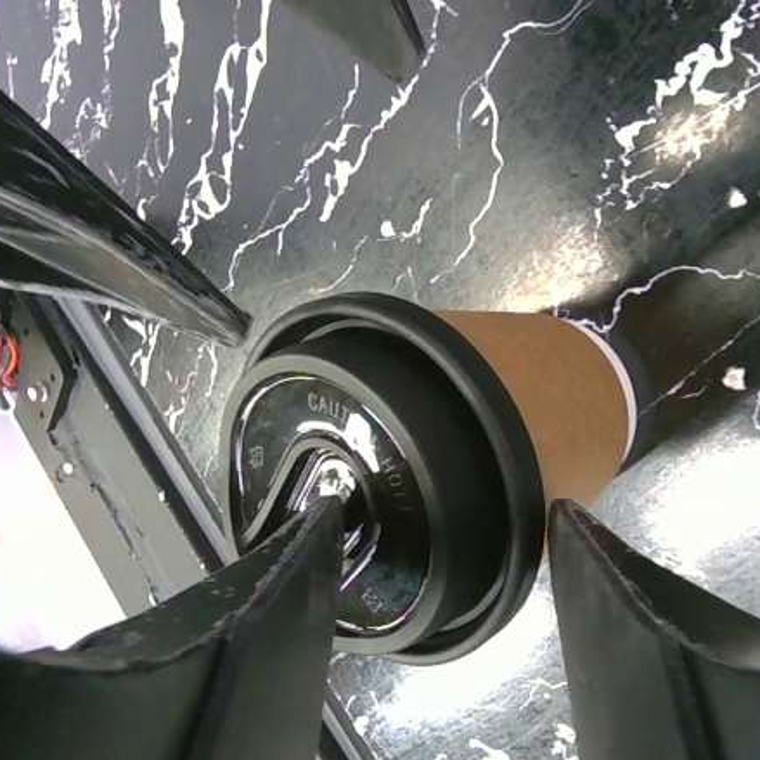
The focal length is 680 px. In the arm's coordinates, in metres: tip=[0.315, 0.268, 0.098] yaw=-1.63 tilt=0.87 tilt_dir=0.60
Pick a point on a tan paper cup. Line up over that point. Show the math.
Tan paper cup: at (563, 376)
Spot straight below the gripper: (445, 511)
Gap right in the picture ≈ 0.008 m
Gap up in the picture ≈ 0.024 m
Picture right, in the arm's axes = (cos(yaw), sin(yaw)) = (cos(-1.63), sin(-1.63)) = (-0.059, -0.998)
Picture up, in the arm's axes = (-sin(yaw), cos(yaw)) = (0.998, -0.059)
Move = gap right × picture right + gap up × picture up = 0.008 × (-0.059, -0.998) + 0.024 × (0.998, -0.059) = (0.023, -0.009) m
Goal = tip + move = (0.315, 0.268) + (0.023, -0.009) = (0.338, 0.259) m
Distance to move = √(0.023² + (-0.009)²) = 0.025 m
Lined up to begin with (within 0.02 m)? 0.025 ≥ 0.02, so no
